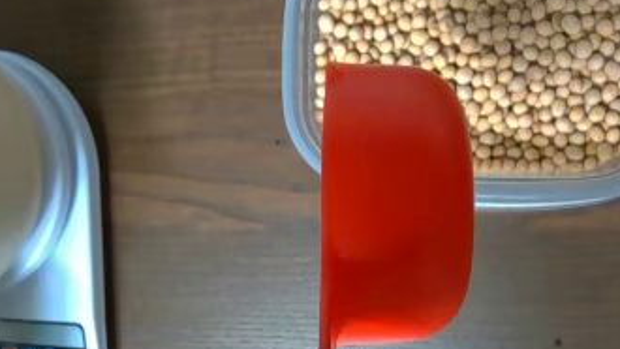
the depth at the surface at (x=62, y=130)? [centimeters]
34.5cm
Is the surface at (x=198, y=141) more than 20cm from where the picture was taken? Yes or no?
Yes
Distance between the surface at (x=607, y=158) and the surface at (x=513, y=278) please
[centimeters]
8.6cm
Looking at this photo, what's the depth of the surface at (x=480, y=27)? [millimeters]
258mm
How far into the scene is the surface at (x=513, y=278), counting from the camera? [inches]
12.0in
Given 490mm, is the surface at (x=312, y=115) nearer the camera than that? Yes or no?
Yes
